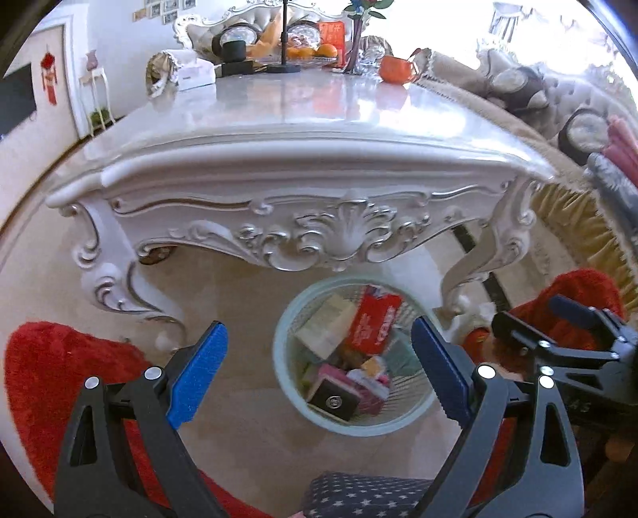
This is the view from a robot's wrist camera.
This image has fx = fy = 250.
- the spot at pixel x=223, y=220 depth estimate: 10.6 inches
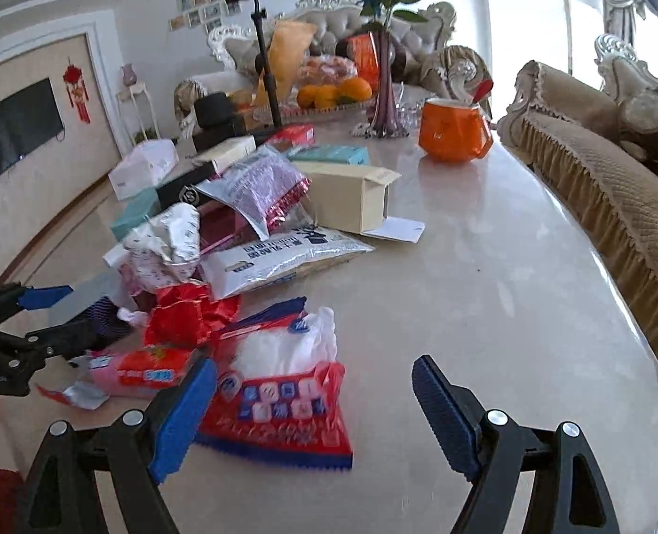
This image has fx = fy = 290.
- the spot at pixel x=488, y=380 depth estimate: 5.1 inches
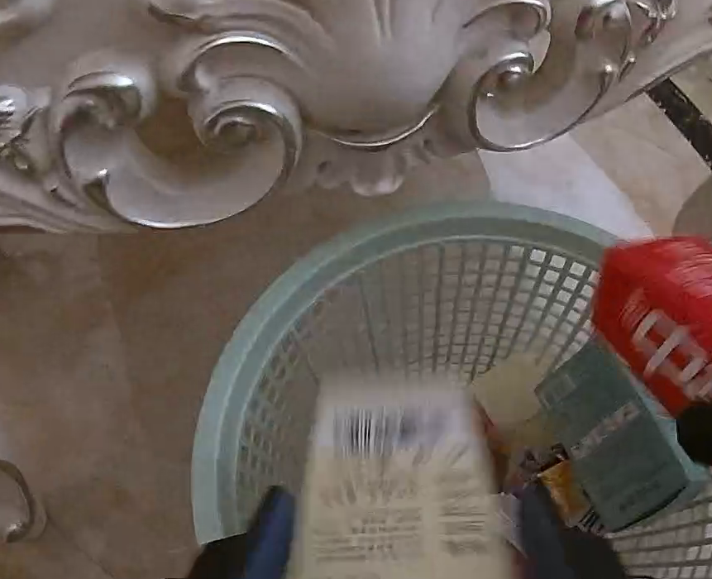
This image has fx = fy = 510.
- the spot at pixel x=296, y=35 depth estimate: 5.2 inches
